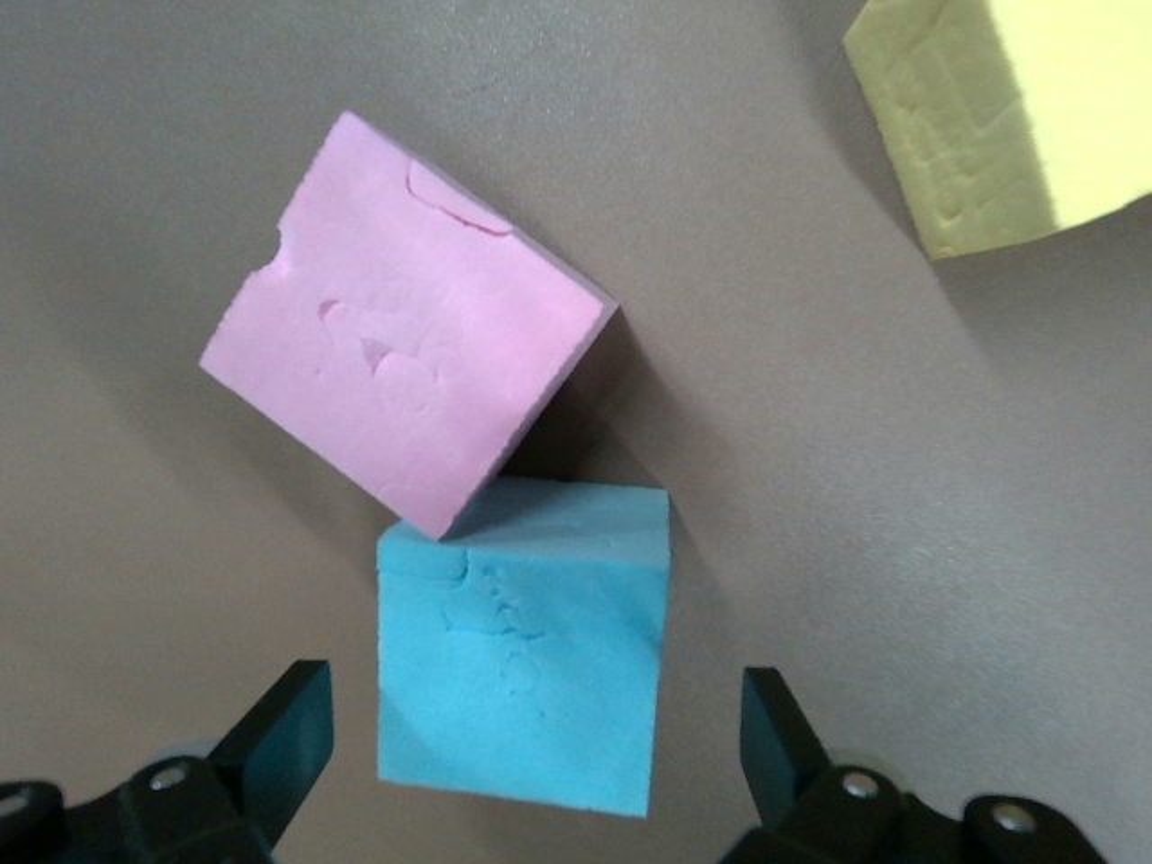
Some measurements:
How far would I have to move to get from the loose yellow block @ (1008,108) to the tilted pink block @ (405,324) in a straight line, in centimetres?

11.4 centimetres

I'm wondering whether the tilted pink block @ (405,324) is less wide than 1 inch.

no

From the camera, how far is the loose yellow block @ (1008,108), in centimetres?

11.8 centimetres

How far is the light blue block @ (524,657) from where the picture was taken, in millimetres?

148 millimetres

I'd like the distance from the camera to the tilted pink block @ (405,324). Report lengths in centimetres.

13.7 centimetres

